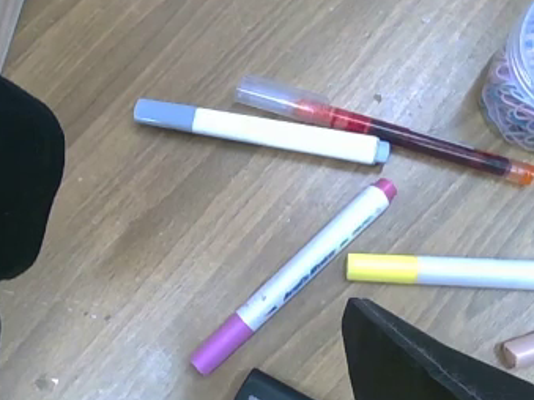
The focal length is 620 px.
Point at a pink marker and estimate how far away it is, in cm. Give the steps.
Location: (370, 203)
Edges: (196, 368), (391, 184)
Size in pixels = sqrt((391 - 196)**2 + (368 - 184)**2) = 268 px
Physical size ~ 12.1 cm
Distance from the camera = focal length * physical size / size in pixels = 620 * 12.1 / 268 = 28.0 cm
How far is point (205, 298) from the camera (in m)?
0.29
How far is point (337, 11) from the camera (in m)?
0.31
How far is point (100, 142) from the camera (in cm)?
31.3
